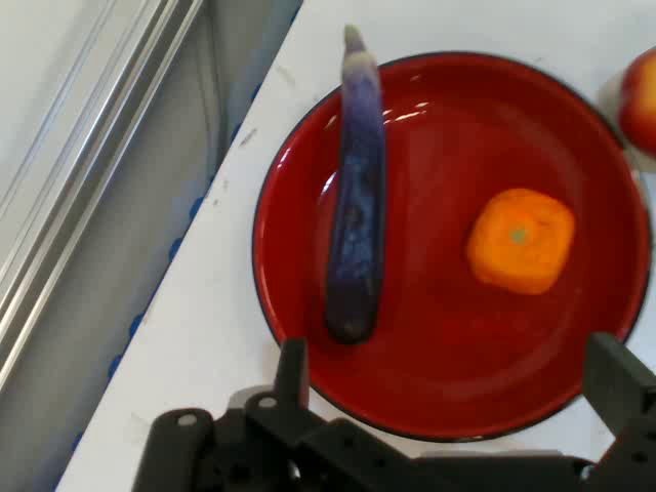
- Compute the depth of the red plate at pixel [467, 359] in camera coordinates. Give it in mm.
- About 395 mm.
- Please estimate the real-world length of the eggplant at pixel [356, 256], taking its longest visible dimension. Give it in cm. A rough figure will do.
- 18 cm, roughly.
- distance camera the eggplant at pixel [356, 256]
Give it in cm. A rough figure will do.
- About 38 cm from the camera.
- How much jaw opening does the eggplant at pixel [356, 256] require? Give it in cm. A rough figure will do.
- roughly 3 cm
